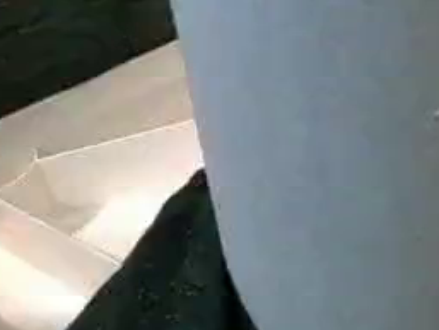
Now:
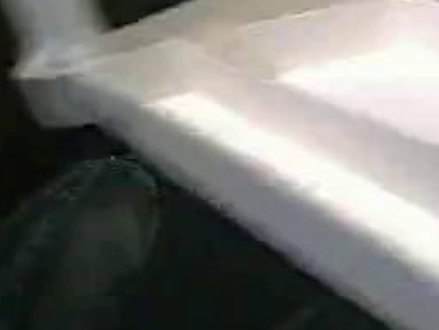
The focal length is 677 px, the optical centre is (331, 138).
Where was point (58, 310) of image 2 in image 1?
on the gripper
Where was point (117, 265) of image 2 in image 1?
on the gripper
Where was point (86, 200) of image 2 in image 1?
on the gripper
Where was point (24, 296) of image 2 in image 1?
on the gripper
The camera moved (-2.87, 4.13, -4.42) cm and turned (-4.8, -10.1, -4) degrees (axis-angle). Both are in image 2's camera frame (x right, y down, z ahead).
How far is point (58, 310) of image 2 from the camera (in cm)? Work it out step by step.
Match in image 1: it moves with the camera, so can't triangulate
Depth ≈ 7.4 cm
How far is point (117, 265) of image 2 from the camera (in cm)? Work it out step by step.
Match in image 1: it moves with the camera, so can't triangulate
Depth ≈ 8.8 cm
